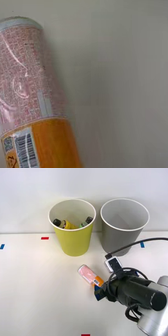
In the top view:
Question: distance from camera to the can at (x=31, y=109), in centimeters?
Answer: ~19.4 centimeters

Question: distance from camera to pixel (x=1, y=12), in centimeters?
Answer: ~28.1 centimeters

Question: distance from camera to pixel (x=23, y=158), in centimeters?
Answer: ~18.4 centimeters

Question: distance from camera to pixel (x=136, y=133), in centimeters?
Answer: ~24.6 centimeters

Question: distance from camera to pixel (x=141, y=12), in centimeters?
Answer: ~29.3 centimeters

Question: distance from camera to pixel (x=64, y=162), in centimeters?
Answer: ~18.5 centimeters

